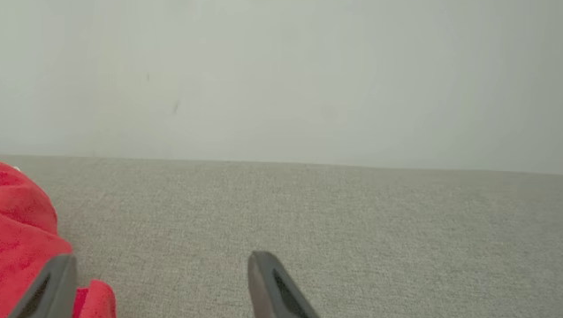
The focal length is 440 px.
depth check: the spot at pixel (539, 293) vs the spot at pixel (392, 174), which is farther
Return JSON.
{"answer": "spot at pixel (392, 174)"}
depth check: the spot at pixel (351, 275) vs the spot at pixel (227, 215), which is farther
Return JSON.
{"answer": "spot at pixel (227, 215)"}
depth check: the spot at pixel (61, 232) vs the spot at pixel (437, 174), which is farther
Return JSON.
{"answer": "spot at pixel (437, 174)"}
